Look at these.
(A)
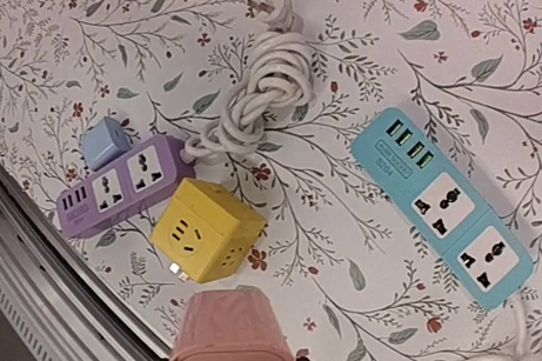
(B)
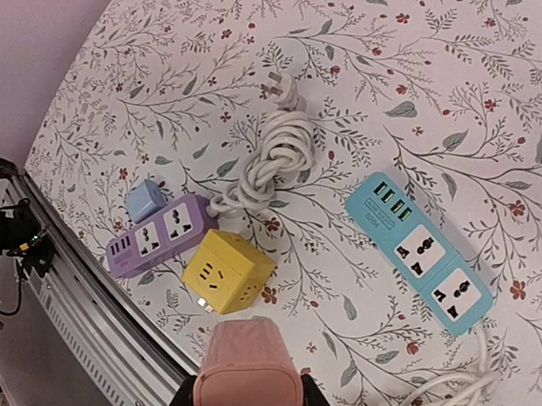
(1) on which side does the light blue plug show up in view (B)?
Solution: left
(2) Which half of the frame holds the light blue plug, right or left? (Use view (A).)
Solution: left
